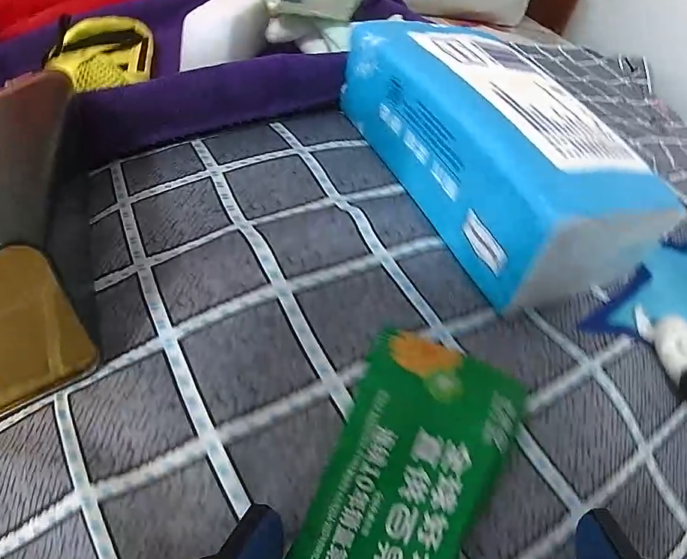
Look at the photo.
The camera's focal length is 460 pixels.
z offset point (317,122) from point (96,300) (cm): 8.8
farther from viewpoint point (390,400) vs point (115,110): point (115,110)
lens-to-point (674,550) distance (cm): 10.9
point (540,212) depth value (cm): 13.2
